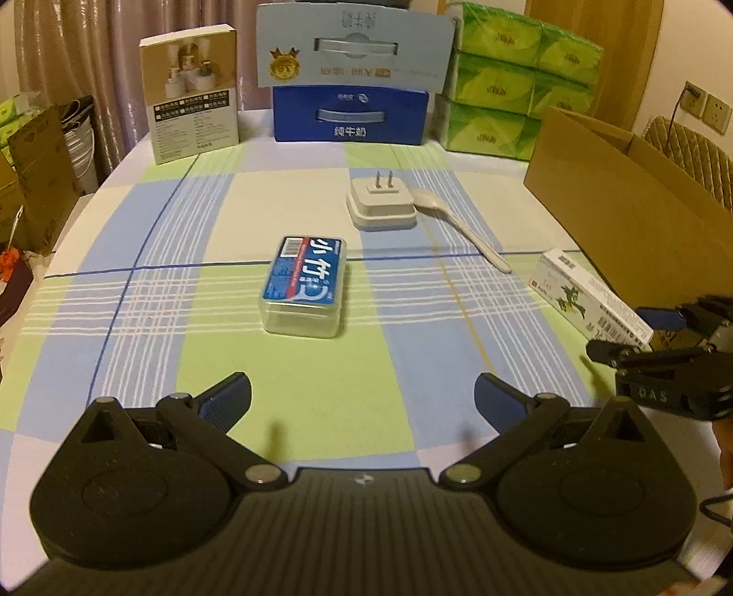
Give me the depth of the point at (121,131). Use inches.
Approximately 42.5 in.
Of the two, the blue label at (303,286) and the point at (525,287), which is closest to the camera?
The blue label at (303,286) is closest.
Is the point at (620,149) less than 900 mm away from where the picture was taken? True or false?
True.
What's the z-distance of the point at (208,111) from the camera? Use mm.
That's 390 mm.
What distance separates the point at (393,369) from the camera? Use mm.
The point at (393,369) sits about 223 mm away.
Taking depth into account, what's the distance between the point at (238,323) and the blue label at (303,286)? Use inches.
roughly 2.3 in
